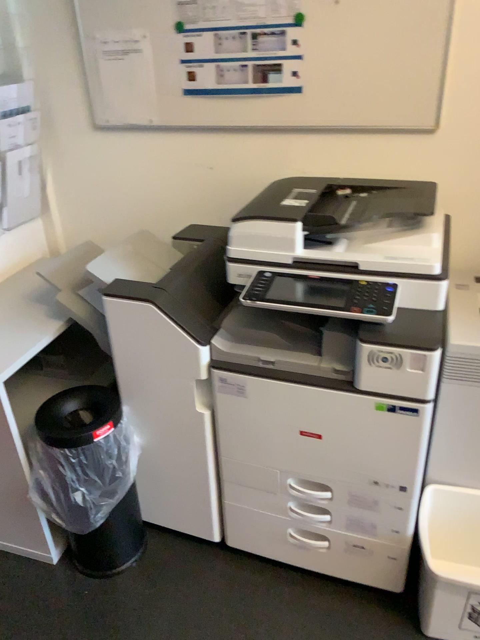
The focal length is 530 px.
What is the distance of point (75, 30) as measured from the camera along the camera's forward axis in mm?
1846

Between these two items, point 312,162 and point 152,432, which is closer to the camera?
point 152,432

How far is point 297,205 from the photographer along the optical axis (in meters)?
1.49

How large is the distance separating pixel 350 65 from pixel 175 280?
84cm

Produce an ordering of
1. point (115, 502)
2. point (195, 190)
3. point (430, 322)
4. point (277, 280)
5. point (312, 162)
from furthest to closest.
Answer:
point (195, 190)
point (312, 162)
point (115, 502)
point (277, 280)
point (430, 322)

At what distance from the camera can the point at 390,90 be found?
1607mm

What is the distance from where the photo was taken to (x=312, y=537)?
1627mm

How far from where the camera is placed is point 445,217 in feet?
5.08

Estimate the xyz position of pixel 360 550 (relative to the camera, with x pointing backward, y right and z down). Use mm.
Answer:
(-1586, 363, 710)

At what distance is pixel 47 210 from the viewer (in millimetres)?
2135

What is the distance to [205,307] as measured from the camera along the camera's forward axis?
155 cm

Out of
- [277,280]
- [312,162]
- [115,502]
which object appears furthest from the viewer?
[312,162]

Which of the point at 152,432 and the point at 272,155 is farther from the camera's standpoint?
the point at 272,155

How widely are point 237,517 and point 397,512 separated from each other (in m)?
0.52

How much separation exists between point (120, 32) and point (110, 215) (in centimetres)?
67

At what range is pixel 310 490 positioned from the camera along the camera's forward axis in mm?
1533

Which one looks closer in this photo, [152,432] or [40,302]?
[152,432]

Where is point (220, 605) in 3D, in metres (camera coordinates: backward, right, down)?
(-1.65, -0.06, 0.91)

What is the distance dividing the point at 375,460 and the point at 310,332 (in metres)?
0.38

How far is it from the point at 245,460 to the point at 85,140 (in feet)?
4.37

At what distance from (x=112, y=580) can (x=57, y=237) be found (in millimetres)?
1338

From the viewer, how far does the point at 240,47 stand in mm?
1678

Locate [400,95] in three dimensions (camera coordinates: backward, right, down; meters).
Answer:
(-1.61, 0.49, -0.66)
